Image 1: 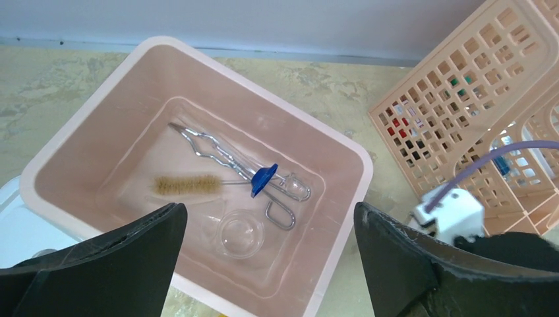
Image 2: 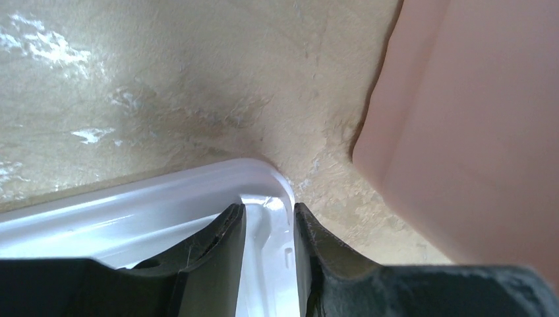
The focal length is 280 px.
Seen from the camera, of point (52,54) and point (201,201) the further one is point (201,201).
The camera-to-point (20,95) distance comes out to 108 millimeters.
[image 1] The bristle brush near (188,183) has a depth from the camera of 402 millimeters.
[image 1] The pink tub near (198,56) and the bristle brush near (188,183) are 178 millimeters apart.
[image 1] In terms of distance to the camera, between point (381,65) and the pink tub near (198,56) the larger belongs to point (381,65).
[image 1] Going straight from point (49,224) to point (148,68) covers 230 millimeters.
